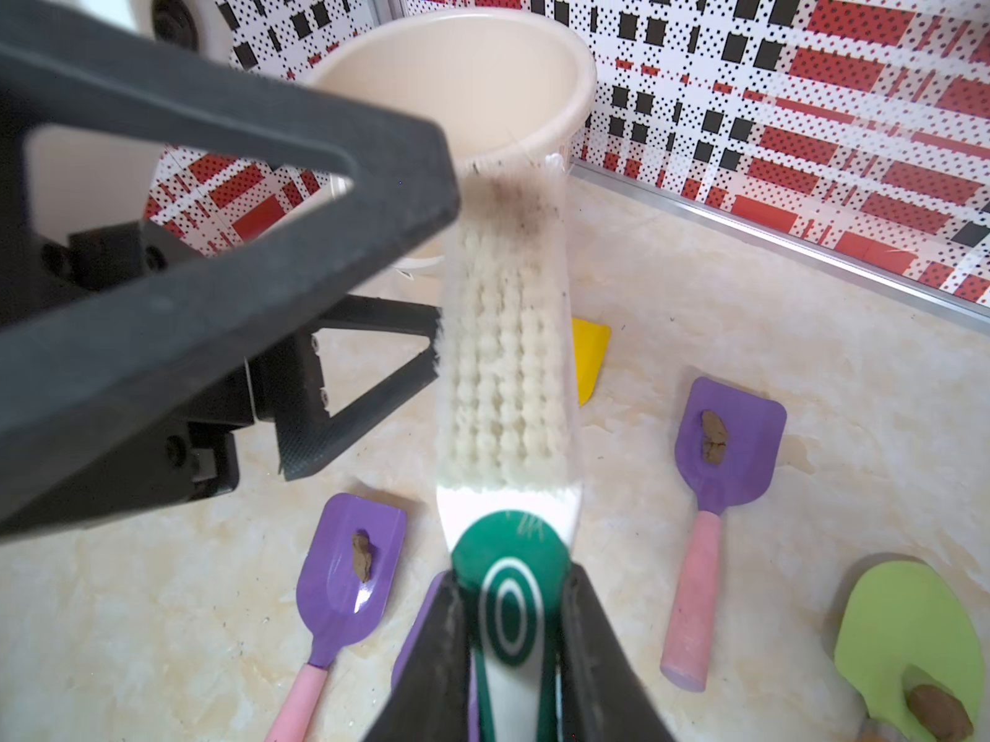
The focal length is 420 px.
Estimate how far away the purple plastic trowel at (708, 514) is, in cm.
28.5
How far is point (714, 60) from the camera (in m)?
0.411
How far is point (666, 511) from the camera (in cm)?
31.6
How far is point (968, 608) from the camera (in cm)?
27.1
